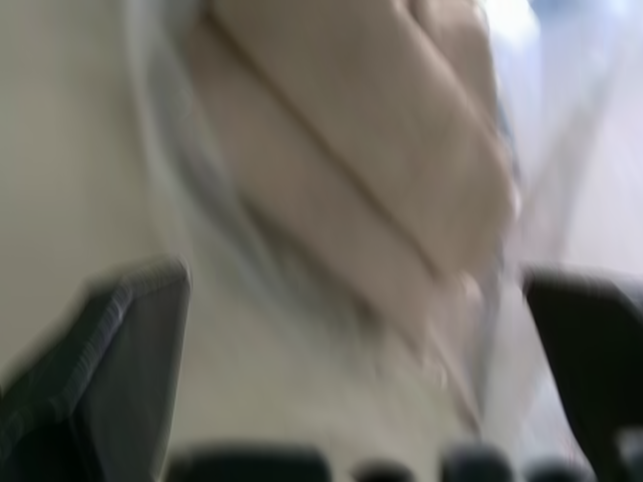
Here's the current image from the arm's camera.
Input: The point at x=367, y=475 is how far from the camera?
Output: 5.6 cm
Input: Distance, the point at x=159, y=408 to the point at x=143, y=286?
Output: 1.9 cm
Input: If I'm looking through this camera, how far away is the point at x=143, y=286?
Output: 8.0 cm
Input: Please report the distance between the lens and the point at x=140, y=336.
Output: 7.6 cm
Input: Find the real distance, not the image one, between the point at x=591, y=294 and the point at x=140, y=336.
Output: 6.4 cm
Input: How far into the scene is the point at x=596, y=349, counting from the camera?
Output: 7.9 cm
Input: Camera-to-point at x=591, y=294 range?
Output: 8.0 cm
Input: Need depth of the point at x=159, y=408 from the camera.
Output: 8.2 cm
